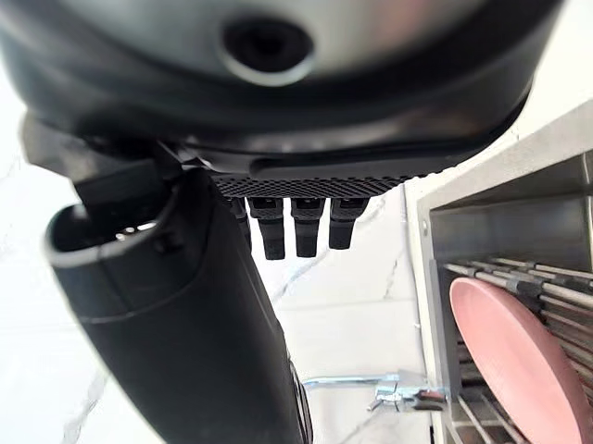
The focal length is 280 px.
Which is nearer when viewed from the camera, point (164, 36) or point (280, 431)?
point (164, 36)

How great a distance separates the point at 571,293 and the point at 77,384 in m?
0.739

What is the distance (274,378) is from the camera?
0.075m

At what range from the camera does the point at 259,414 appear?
7.3cm

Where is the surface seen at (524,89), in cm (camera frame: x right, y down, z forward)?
(4.7, -2.9, 5.7)

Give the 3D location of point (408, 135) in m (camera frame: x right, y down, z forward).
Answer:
(0.025, -0.021, 0.061)

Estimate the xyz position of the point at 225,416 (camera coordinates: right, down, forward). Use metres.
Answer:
(-0.017, 0.046, 0.068)

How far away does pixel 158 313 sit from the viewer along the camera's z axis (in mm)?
53

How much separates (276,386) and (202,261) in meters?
0.044

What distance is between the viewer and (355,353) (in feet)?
1.936

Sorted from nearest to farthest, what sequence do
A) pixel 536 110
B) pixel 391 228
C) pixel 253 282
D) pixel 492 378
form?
pixel 253 282 → pixel 536 110 → pixel 492 378 → pixel 391 228

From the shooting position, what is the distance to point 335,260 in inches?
23.42

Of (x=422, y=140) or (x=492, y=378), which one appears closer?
(x=422, y=140)

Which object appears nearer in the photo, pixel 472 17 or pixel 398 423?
pixel 472 17

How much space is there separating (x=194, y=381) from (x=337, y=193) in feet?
0.245

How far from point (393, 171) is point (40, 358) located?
2.531ft

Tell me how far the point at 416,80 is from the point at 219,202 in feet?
0.155

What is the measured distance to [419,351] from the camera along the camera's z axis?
561mm

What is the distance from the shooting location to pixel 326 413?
62.1 centimetres

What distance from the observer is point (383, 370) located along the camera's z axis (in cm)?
57.9

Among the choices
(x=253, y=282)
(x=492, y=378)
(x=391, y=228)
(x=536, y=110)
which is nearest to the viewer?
(x=253, y=282)

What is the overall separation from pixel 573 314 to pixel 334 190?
210 millimetres

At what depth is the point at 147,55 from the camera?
0.144ft
